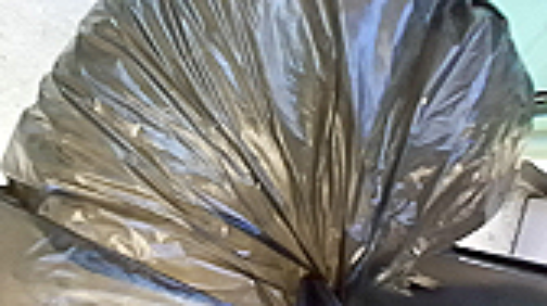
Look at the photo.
1. Is the separation between pixel <307, 174> and the camera under 60 mm? (yes/no)
No.
2. What is the depth value of pixel <398, 252>?
Roughly 131 mm.
3. Estimate the real-world distance between pixel <236, 135> and pixel <125, 200>.
Roughly 59 mm.
4. How far back from the lens is pixel <190, 92>?
Roughly 128 mm.
5. How far from pixel <307, 174> is pixel <203, 252>?
Roughly 55 mm.
6. Any idea how far pixel <190, 92> is from pixel <398, 252>?
Roughly 115 mm.
7. Estimate how far from the lens pixel <236, 135> is.
Roughly 124 mm.
8. Pixel <203, 252>: less than 58 mm from camera? (yes/no)
No.
